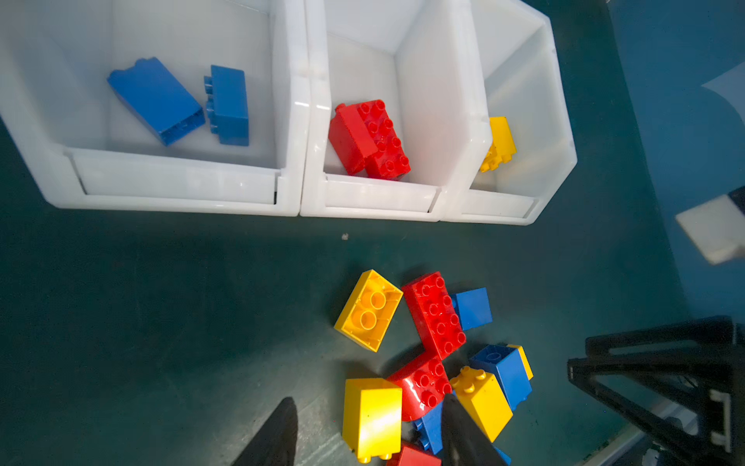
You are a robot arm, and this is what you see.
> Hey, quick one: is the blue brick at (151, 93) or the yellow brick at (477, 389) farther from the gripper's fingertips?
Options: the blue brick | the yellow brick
the blue brick
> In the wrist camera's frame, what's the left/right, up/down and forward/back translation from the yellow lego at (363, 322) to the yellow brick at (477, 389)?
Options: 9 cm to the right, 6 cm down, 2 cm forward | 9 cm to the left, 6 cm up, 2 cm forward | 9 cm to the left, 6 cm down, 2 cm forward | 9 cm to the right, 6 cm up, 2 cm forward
9 cm to the right, 6 cm down, 2 cm forward
